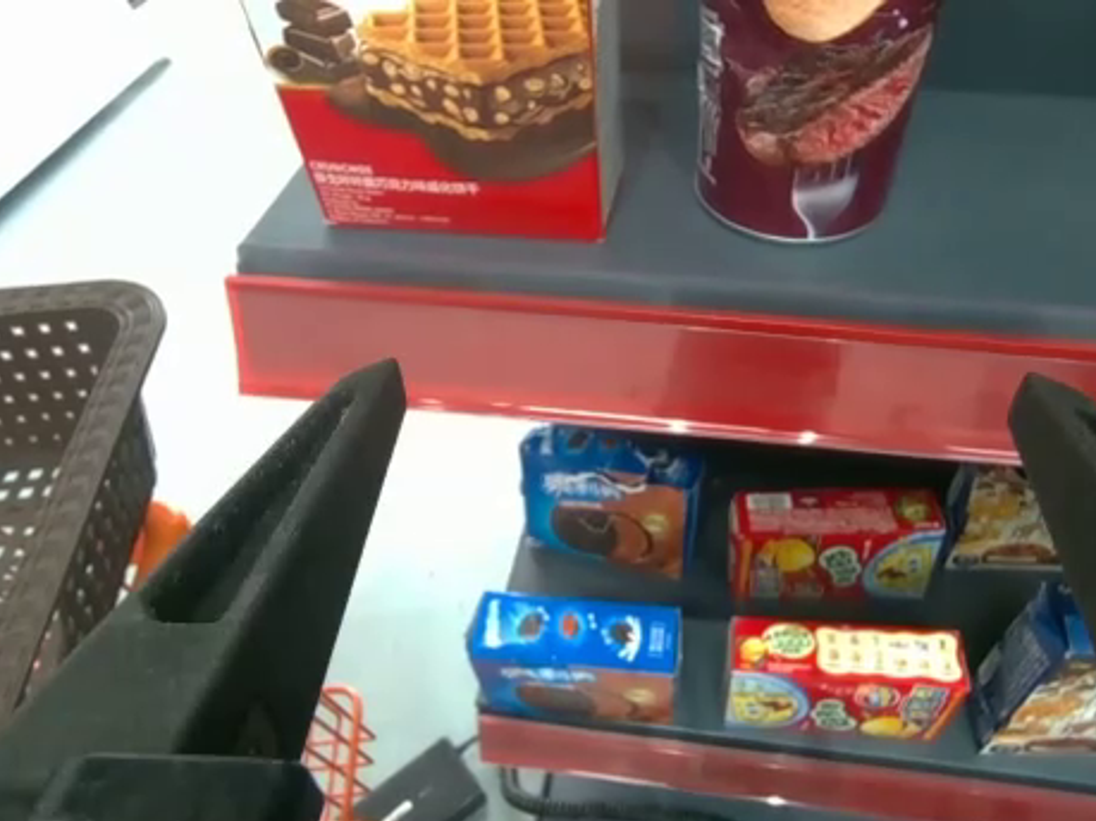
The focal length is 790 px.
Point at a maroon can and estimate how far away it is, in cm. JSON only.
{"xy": [813, 63], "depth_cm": 20.5}
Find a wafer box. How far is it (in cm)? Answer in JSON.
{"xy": [445, 94], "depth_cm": 21.5}
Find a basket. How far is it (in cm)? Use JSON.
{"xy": [15, 442], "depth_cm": 35.2}
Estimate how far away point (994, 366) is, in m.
0.222
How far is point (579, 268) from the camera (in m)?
0.235
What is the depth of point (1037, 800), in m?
0.499
